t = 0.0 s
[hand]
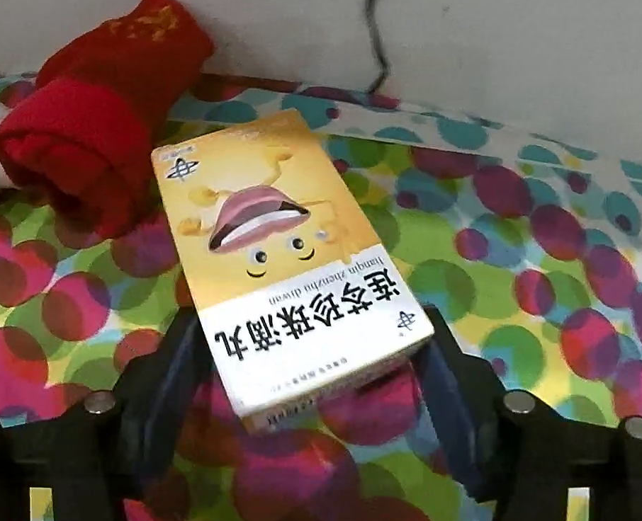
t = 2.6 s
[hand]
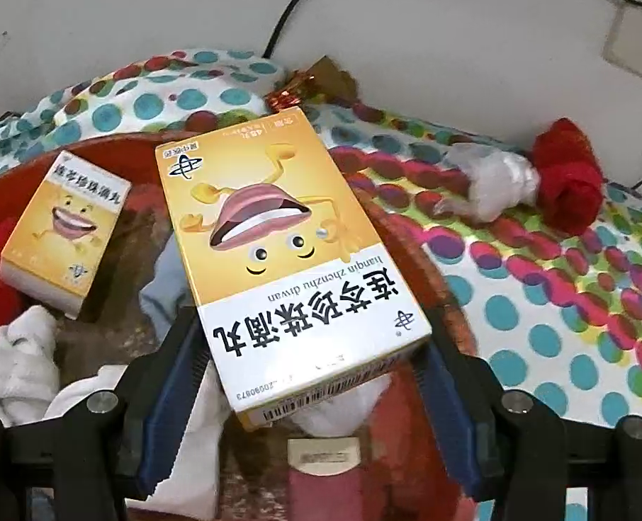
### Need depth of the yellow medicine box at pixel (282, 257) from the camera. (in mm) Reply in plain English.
107 mm.

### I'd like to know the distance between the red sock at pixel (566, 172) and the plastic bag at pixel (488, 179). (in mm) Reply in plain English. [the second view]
~64 mm

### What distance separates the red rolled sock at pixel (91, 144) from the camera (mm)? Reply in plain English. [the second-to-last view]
Approximately 115 mm.

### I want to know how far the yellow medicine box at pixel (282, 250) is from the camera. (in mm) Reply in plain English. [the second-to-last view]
Depth: 108 mm.

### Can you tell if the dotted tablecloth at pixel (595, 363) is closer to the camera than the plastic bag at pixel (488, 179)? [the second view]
yes

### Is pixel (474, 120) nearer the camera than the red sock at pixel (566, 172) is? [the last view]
no

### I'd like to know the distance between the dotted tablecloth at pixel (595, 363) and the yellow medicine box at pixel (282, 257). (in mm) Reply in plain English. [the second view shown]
~235 mm

